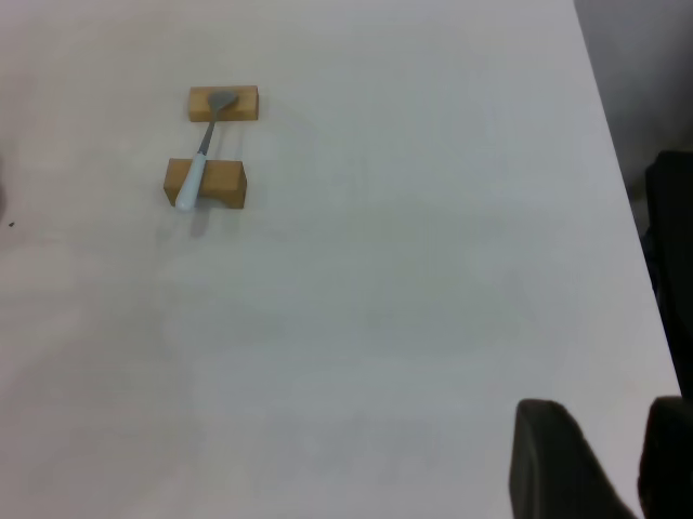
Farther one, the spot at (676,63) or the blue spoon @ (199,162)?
spot at (676,63)
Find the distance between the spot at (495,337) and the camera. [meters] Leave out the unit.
0.489
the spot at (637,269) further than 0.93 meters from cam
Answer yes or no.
No
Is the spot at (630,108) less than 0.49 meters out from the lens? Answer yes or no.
No
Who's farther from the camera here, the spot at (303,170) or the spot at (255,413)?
spot at (303,170)
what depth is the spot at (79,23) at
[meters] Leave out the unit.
0.654
